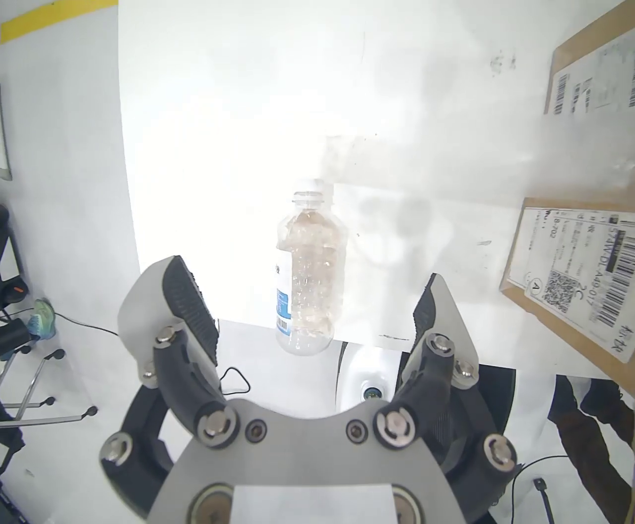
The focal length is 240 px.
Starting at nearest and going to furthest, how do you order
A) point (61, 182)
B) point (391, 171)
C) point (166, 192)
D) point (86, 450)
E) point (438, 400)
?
point (438, 400), point (391, 171), point (166, 192), point (61, 182), point (86, 450)

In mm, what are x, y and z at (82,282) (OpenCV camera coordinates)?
(-1158, 92, 1149)

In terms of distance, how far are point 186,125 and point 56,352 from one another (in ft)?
6.34

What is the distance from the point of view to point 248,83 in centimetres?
23.8

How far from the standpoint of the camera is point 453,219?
0.788 feet

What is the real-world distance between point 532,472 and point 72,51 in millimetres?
2765

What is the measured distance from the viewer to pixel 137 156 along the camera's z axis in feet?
0.93

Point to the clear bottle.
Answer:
(307,297)

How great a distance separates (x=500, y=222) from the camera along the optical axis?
232 mm

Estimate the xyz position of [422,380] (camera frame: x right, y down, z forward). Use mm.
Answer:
(36, 37, 74)

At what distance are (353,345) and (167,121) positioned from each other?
2.024 ft

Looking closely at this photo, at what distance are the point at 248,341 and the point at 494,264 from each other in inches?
38.60

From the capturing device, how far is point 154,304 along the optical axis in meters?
0.09

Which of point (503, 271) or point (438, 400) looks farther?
point (503, 271)

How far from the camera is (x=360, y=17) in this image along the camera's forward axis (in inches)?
8.02

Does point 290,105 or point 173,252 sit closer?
point 290,105

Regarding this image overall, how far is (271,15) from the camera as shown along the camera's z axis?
0.22 m

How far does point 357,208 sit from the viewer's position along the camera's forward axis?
0.26 m
